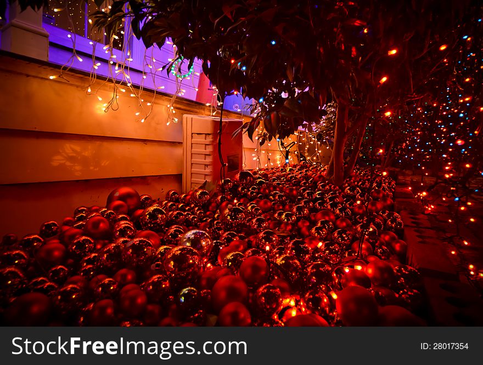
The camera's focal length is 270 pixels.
Prompt: Give me the range from the camera to the red ornament ball @ (357, 306). (Unit: centimetres) Format: JSON
Response: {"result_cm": 70.2}

Prompt: What distance separates the tree trunk @ (340, 142) from the camera in centimetres? Format: JSON
Response: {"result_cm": 213.5}

Prompt: how far is it the tree trunk @ (340, 142) to the red ornament ball @ (357, 306)
(Unit: centimetres) Format: JSON
Response: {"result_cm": 164.4}

Prompt: Which is at less depth: pixel (45, 209) or pixel (140, 312)? Format: JSON
Response: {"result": "pixel (140, 312)"}

Prompt: I want to know how far the shiny glass ball ornament @ (182, 262) is from the camera. (Unit: centimetres) Format: JSON
Response: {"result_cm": 84.5}

Prompt: Pixel (63, 118) and pixel (136, 297): which one is nearer to the camera? Format: JSON
Response: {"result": "pixel (136, 297)"}

